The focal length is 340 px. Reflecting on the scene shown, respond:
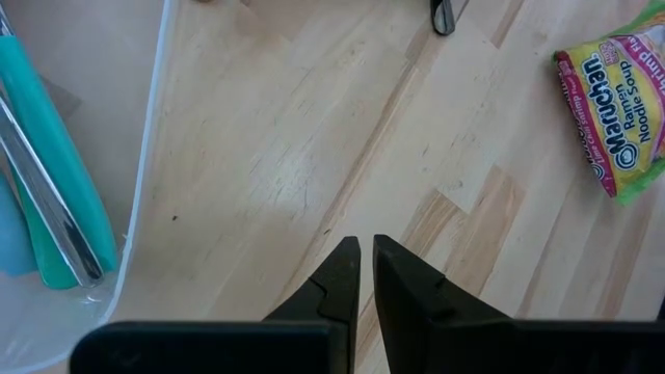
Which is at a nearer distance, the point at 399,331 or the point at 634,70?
the point at 399,331

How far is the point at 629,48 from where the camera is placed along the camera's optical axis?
10.52 inches

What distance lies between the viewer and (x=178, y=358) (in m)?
0.036

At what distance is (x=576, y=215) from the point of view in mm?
302

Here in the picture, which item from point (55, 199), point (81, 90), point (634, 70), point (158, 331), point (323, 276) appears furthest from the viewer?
point (634, 70)

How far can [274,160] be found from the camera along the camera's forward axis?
20.1cm

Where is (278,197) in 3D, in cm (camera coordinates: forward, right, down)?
(20.2, -3.4, 0.4)

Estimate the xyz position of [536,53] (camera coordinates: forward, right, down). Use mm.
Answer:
(285, 172, -117)

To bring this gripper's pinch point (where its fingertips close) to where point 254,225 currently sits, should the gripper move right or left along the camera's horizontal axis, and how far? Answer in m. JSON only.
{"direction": "left", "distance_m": 0.058}

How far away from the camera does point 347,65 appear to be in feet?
0.720

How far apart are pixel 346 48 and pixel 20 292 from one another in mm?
218

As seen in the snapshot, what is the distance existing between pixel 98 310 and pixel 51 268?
36mm

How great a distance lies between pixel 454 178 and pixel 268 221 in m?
0.141

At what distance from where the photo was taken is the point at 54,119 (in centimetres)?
14.4

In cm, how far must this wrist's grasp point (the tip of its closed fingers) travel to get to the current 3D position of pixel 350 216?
11.0

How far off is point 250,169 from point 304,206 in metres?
0.039

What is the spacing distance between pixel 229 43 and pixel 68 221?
0.122 meters

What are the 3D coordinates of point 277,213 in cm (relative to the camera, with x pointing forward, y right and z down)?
(20.2, -3.4, 1.4)

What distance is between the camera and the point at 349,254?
90 millimetres

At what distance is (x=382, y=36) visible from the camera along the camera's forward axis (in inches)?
9.02

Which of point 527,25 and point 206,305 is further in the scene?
point 527,25

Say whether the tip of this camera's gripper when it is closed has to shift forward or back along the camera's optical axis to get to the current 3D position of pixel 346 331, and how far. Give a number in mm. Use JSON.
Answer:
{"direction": "back", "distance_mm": 52}

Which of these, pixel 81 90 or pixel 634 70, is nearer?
pixel 81 90

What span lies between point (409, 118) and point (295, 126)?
0.273 feet

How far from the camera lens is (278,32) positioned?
0.664ft

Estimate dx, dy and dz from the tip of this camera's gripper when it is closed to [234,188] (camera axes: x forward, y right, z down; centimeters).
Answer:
(8.3, -6.8, -2.0)

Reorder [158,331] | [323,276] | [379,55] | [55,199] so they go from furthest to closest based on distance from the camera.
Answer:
[379,55] > [55,199] > [323,276] > [158,331]
